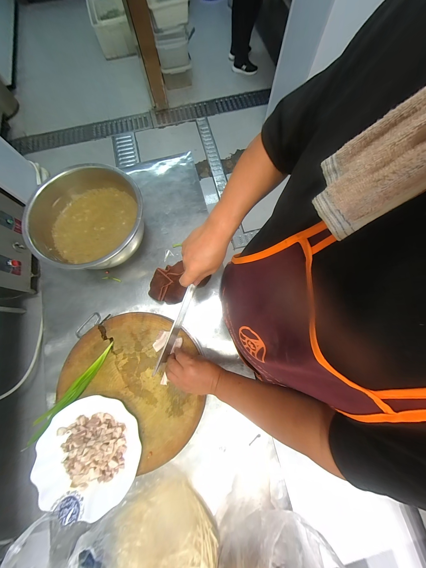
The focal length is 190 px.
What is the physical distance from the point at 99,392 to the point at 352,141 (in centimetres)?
64.0

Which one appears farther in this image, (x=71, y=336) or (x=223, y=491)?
(x=71, y=336)

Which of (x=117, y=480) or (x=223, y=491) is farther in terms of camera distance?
(x=223, y=491)

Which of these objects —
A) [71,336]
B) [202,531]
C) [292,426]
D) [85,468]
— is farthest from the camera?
[71,336]

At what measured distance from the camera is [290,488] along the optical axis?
1.271 m

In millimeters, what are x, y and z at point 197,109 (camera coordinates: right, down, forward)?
(-157, -1801, 1965)

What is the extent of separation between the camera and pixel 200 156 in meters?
1.757

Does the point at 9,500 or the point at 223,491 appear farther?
the point at 9,500

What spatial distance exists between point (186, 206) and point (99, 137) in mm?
2078

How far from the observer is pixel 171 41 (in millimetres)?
1786

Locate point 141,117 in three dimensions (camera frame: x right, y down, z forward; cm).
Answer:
(-75.1, -173.9, 199.8)

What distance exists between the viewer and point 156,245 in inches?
25.82

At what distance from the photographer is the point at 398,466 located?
0.187 metres

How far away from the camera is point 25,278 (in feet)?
4.487

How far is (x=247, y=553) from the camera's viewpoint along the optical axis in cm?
37.4

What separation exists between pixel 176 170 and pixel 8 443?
8.152 feet

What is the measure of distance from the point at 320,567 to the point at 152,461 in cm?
36.7

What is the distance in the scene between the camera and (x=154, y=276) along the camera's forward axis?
584 millimetres

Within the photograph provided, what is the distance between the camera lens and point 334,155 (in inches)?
6.65

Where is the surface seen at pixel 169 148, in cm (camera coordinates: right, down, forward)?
(-42.9, -133.4, 188.2)

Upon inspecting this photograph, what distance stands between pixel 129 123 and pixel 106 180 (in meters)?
1.974

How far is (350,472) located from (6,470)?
242.7cm

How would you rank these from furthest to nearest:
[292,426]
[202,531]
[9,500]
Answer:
1. [9,500]
2. [202,531]
3. [292,426]
